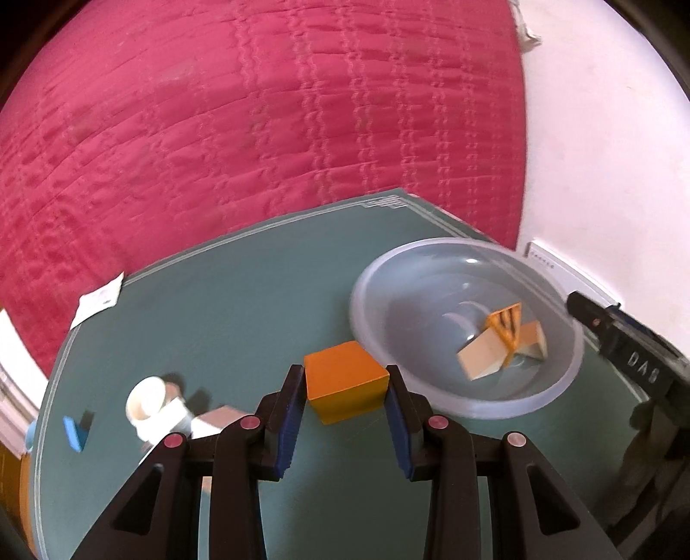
Prompt: After rotating the image 180 degrees, does the wooden block at <482, 356> appear to the left of the orange block at <346, 381>?
Response: yes

Prompt: Suppose the lens is sharp at the distance of the orange block at <346, 381>. Is the wooden block at <482, 356> blurry from being behind the focus or in front of the focus?
Response: behind the focus

Prompt: If the photo were rotated 90 degrees counterclockwise, would the orange block at <346, 381> appear above or below the wooden block at <482, 356>?
Response: below

Prompt: Would the wooden block at <482, 356> need a longer hook than the orange block at <346, 381> to pull it in to the camera?
Response: yes

